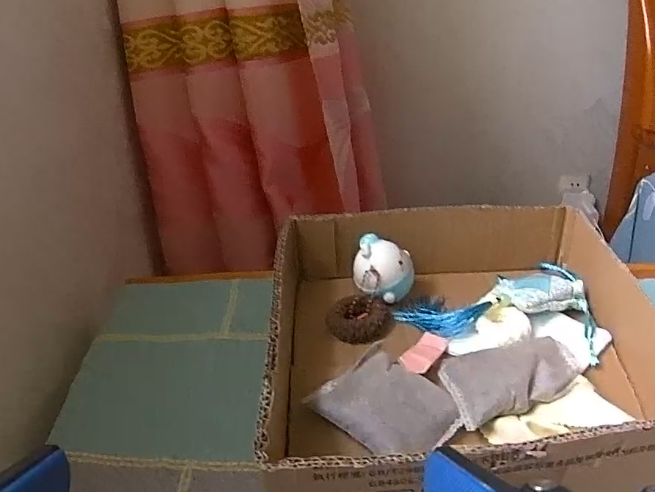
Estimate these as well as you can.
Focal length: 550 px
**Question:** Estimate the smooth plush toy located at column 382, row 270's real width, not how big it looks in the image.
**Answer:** 1.9 in.

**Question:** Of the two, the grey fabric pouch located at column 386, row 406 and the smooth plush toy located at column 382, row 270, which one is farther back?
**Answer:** The smooth plush toy.

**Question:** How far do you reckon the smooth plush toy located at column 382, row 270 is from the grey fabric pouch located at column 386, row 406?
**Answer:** 4.8 in.

